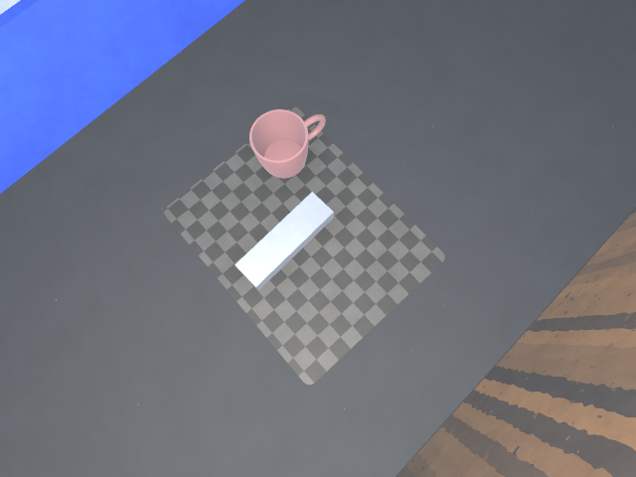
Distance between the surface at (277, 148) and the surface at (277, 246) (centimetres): 17.9 cm
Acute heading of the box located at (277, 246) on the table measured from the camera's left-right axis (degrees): 45°
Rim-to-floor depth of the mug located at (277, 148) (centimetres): 7.3 cm
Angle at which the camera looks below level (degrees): 76°
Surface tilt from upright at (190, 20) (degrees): 0°
